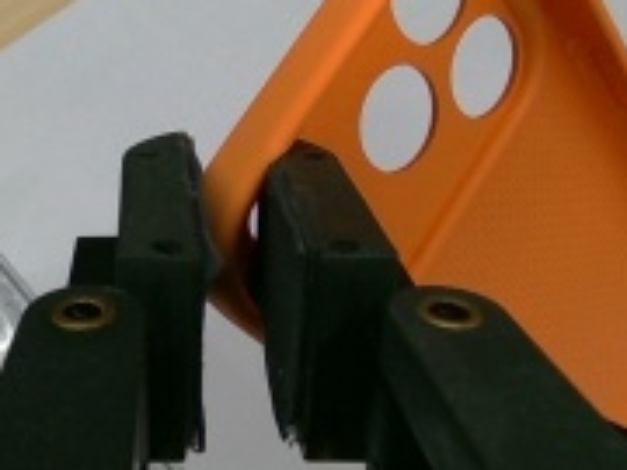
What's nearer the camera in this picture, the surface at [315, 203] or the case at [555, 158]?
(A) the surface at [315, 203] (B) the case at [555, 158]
(A) the surface at [315, 203]
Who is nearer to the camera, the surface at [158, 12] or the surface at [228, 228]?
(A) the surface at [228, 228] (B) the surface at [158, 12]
(A) the surface at [228, 228]
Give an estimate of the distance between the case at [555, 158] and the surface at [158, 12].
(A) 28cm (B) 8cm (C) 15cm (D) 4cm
(A) 28cm
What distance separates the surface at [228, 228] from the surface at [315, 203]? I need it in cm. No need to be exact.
2cm
